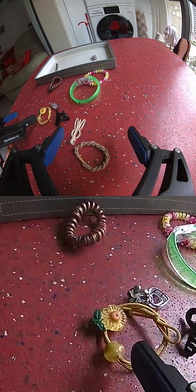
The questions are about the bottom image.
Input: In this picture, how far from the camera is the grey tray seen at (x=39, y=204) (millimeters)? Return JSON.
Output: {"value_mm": 191}
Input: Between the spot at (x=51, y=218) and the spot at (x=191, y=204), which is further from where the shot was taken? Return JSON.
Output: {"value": "spot at (x=191, y=204)"}
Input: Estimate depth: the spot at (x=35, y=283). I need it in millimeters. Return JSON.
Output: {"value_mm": 161}
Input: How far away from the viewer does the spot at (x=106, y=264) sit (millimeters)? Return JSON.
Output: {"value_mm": 188}
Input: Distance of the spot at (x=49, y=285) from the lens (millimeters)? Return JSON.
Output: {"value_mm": 163}
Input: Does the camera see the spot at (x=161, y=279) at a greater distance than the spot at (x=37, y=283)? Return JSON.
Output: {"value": true}
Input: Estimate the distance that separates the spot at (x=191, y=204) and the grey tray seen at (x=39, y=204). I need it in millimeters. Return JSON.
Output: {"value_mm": 204}
